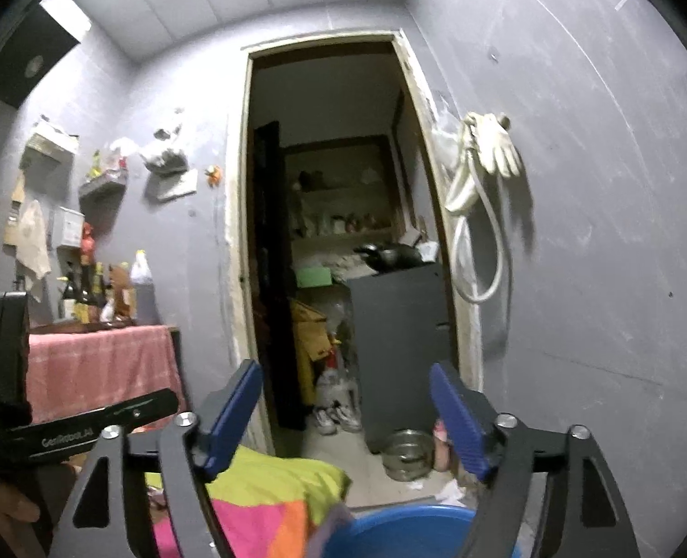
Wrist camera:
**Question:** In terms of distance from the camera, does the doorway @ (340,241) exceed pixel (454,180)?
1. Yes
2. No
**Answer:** 1

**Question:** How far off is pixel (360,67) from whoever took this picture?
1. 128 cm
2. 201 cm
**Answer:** 1

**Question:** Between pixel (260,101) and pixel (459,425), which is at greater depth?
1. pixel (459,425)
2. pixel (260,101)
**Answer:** 2

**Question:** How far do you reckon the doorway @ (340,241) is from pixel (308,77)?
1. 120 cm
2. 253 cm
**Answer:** 1

